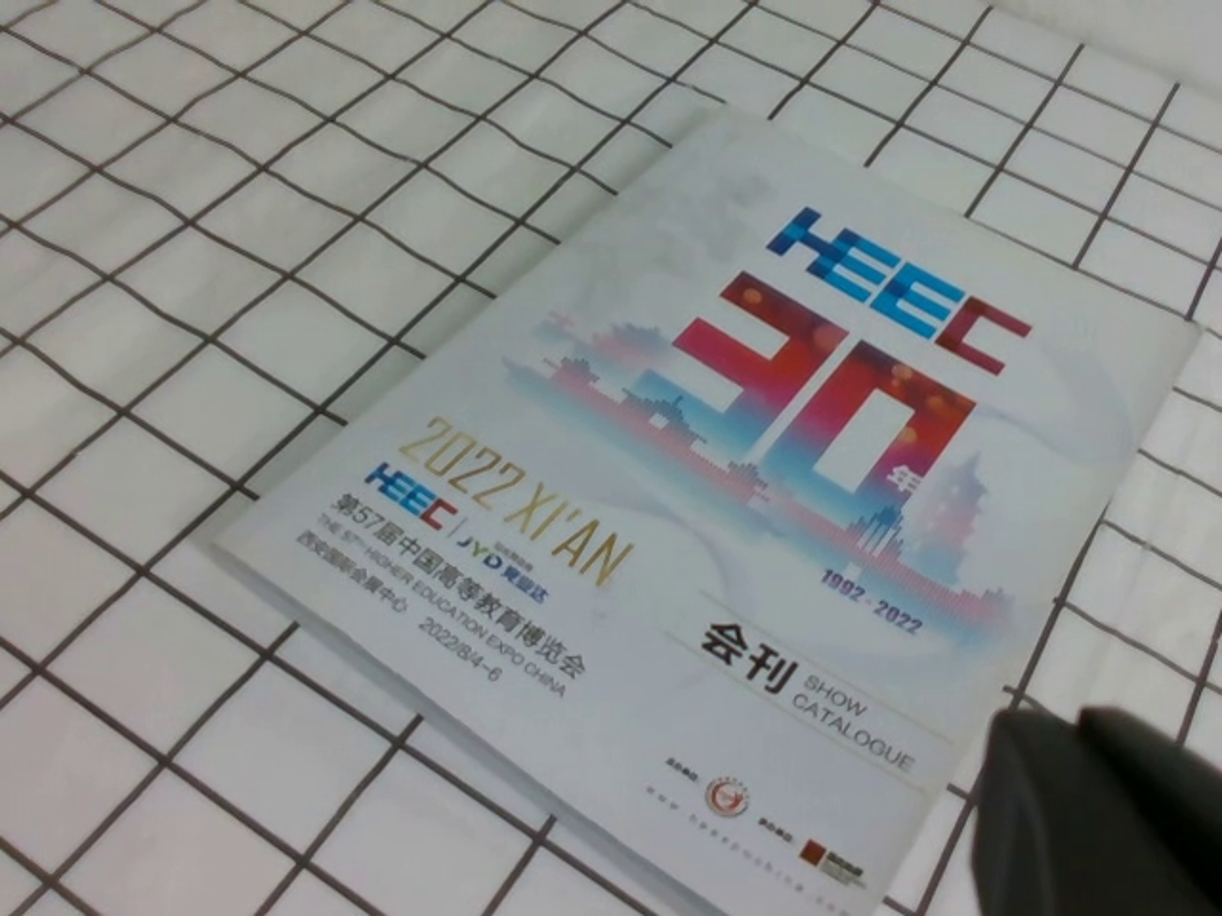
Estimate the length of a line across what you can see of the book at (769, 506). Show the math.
True span ≈ 21.7 cm
Edge pixels: (472, 322), (1025, 665)
Apparent span = √((1025 - 472)² + (665 - 322)²) = 651 px
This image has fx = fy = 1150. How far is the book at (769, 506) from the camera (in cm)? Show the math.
Depth = focal length × true span / apparent span = 1150 × 21.7 / 651 = 38.3 cm
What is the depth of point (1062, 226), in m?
0.494
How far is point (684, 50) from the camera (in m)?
0.539
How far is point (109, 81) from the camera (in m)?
0.484
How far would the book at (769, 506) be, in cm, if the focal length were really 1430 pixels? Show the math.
Depth = focal length × true span / apparent span = 1430 × 21.7 / 651 = 47.7 cm
